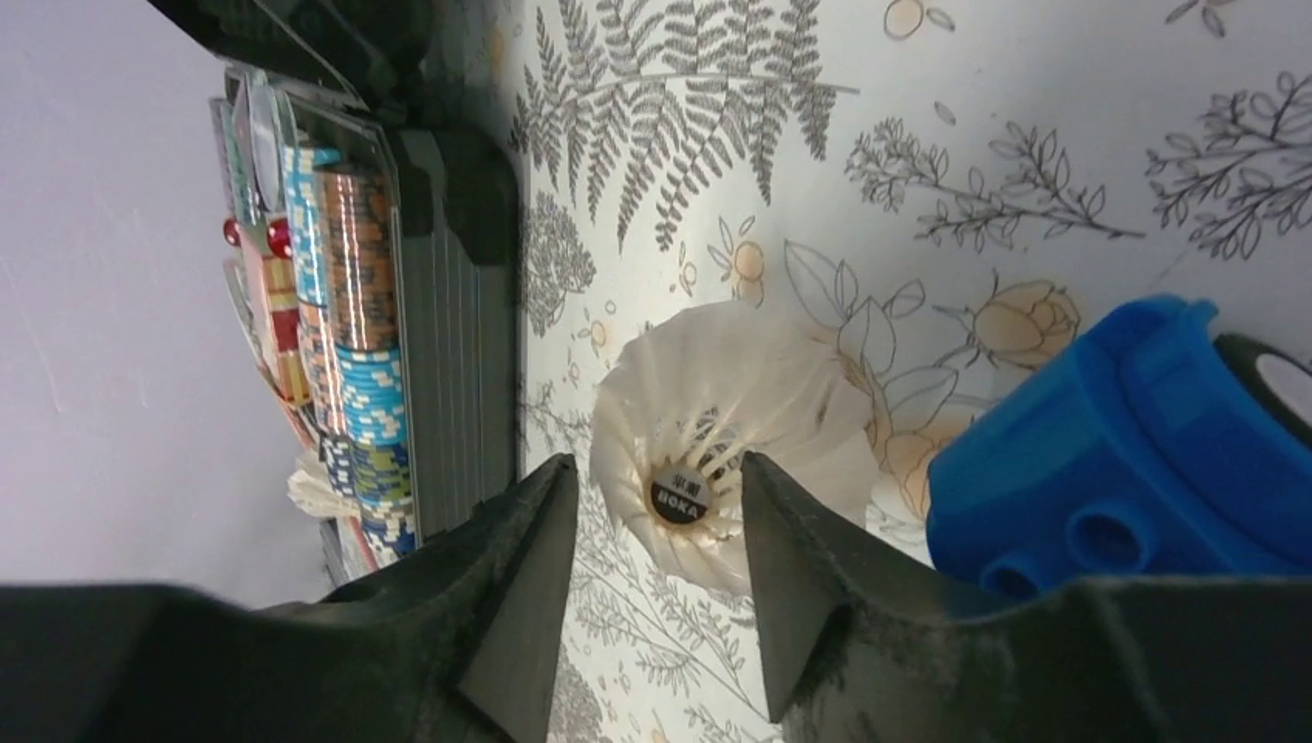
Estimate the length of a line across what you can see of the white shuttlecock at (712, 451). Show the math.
Actual size ≈ 6.1 cm
Endpoints: (609, 512), (843, 375)
Size in the image = sqrt((843 - 609)^2 + (512 - 375)^2) = 271 px
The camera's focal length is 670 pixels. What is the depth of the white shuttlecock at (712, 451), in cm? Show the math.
Distance from the camera = focal length * actual size / size in the image = 670 * 6.1 / 271 = 15.1 cm
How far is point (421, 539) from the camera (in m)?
0.29
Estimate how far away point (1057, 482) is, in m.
0.09
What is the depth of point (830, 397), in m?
0.15
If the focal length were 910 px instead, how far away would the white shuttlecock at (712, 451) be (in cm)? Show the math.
Distance from the camera = focal length * actual size / size in the image = 910 * 6.1 / 271 = 20.5 cm
